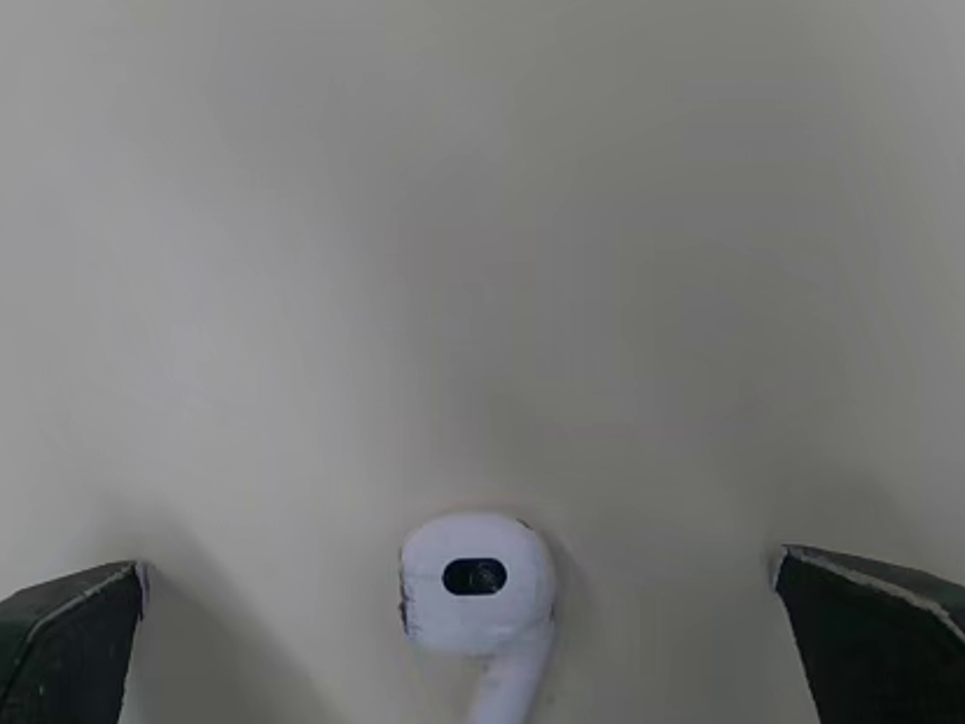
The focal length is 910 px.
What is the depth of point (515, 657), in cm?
10.0
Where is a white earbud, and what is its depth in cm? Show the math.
Position in the image: (475, 571)
Endpoints: (426, 648), (552, 648)
Apparent span = 552 − 426 = 126 px
True span ≈ 1.4 cm
Distance = focal length × true span ÷ apparent span = 910 × 1.4 ÷ 126 = 10.1 cm
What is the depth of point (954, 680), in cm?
7.0
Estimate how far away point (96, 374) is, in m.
0.100
